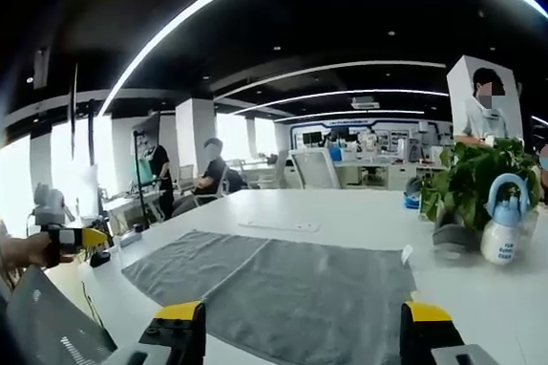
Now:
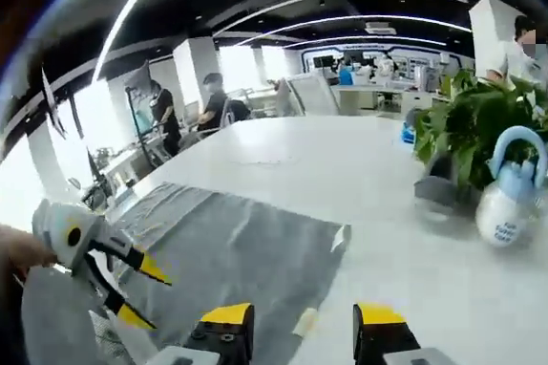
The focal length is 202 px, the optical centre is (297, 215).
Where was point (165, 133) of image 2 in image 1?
[162, 190]
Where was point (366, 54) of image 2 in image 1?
[351, 130]
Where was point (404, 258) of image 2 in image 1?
[440, 286]
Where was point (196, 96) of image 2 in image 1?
[192, 159]
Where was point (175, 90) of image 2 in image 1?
[171, 149]
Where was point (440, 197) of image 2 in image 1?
[456, 238]
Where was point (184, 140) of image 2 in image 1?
[179, 202]
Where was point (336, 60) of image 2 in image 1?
[323, 136]
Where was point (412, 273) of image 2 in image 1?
[449, 295]
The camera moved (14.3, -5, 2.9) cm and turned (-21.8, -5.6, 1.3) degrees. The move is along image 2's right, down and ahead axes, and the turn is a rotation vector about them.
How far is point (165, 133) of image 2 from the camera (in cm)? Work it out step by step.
Match in image 1: (162, 190)
Lens distortion: too large to triangulate
Estimated depth ≈ 205.6 cm
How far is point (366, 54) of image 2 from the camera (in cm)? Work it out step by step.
Match in image 1: (351, 130)
Lens distortion: too large to triangulate
Estimated depth ≈ 435.7 cm
